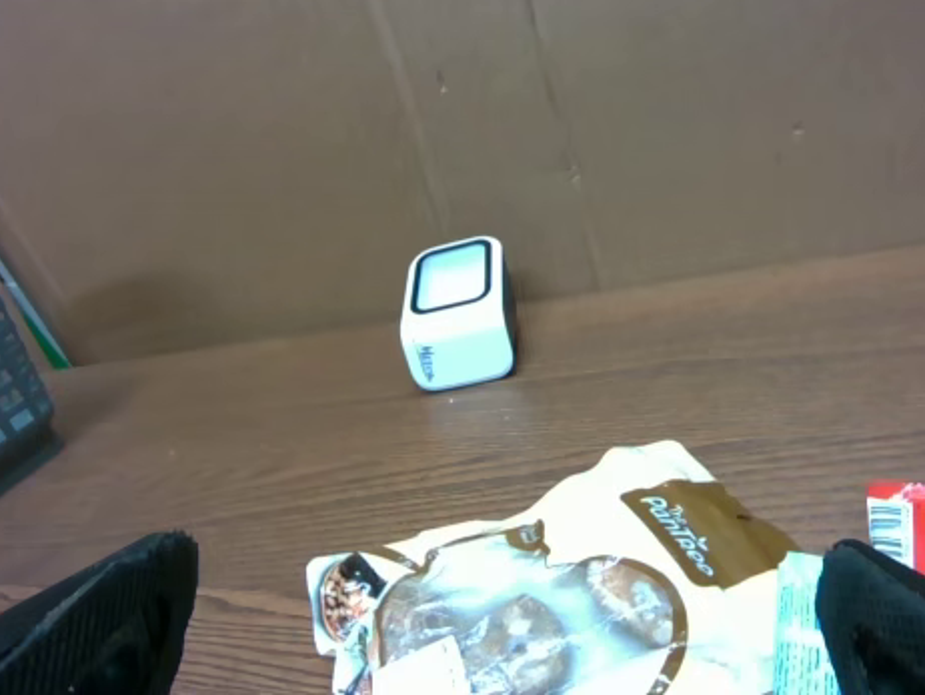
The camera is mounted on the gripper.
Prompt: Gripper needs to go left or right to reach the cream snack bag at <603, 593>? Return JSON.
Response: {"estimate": "right"}

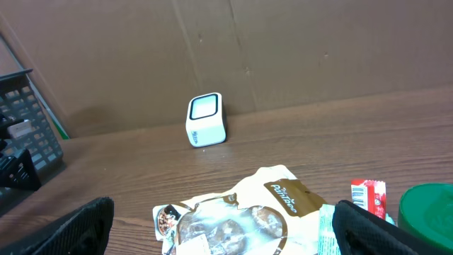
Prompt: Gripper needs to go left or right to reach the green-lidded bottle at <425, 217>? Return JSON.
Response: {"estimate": "right"}

